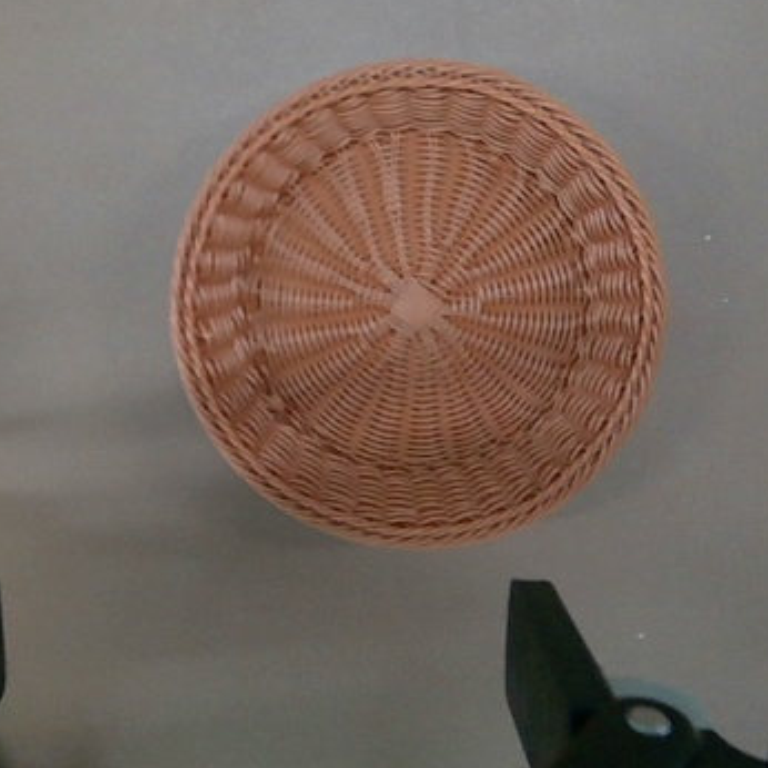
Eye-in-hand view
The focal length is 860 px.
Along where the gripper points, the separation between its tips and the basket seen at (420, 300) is 39.6 centimetres.
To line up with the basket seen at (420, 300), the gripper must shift right.
